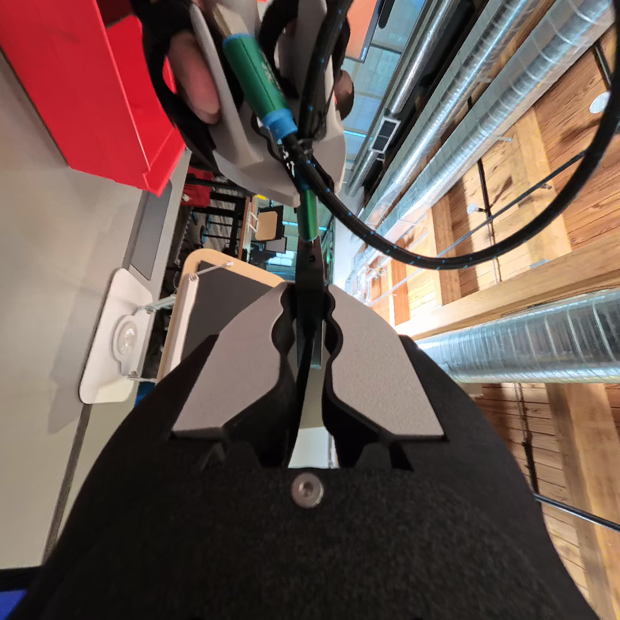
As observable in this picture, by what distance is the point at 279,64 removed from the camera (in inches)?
5.39

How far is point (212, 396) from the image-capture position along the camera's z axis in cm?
7.1

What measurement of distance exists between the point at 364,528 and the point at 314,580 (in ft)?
0.035

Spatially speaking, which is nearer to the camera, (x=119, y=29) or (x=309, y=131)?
(x=309, y=131)

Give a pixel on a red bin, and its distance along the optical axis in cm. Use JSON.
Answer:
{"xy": [84, 84], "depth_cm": 24.6}

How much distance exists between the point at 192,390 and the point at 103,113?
346 mm

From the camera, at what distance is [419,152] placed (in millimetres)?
3625

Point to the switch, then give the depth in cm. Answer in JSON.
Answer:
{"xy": [307, 268], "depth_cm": 11.6}

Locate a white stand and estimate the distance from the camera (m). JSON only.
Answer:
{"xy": [114, 335], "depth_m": 0.447}

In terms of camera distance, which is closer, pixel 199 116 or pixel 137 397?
pixel 199 116

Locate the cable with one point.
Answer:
[436,261]

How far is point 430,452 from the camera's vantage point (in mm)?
60

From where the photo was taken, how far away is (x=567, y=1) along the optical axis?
1865 millimetres

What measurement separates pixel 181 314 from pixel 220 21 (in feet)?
1.259

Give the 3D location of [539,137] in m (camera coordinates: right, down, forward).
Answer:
(2.295, -1.727, 2.598)

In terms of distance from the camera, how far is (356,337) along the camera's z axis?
0.093m

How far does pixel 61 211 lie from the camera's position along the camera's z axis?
1.043ft

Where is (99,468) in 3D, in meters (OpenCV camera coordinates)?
(-0.045, 0.034, 0.055)

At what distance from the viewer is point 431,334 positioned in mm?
3294

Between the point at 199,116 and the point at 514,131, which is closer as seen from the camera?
the point at 199,116

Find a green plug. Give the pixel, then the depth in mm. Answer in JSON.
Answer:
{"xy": [308, 218], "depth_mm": 124}

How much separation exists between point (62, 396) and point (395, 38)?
6.065 m
